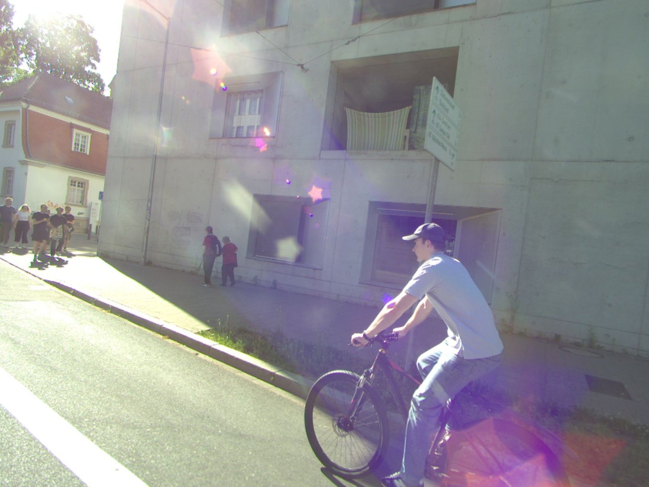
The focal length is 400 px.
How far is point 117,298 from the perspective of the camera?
8208 millimetres

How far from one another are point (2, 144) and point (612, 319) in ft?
117

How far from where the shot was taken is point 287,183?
1193 cm

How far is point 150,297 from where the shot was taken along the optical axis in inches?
343

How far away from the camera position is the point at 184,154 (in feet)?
46.3

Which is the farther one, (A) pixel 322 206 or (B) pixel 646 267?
(A) pixel 322 206

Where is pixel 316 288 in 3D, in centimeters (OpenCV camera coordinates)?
(-20, 121, 1121)

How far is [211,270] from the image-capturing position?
11187 mm

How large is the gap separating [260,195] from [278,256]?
6.25ft

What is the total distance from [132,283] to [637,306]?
11332mm

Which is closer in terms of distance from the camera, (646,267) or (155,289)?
(646,267)

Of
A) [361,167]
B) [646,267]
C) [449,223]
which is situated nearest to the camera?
[646,267]

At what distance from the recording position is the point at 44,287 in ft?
31.2

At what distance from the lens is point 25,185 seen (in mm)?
26513

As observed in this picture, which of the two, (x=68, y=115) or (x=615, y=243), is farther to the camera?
(x=68, y=115)

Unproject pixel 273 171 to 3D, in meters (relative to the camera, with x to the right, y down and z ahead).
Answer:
(-1.53, -2.07, 12.18)

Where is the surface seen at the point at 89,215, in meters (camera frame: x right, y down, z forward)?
(-17.39, -1.99, 30.14)

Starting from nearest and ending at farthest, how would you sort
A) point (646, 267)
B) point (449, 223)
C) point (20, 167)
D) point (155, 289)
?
point (646, 267) < point (155, 289) < point (449, 223) < point (20, 167)

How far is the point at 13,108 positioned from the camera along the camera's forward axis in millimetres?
26693

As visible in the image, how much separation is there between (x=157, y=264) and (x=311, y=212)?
633cm

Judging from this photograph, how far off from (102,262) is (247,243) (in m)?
5.86

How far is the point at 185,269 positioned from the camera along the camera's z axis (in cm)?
1376

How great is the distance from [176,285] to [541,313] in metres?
8.85
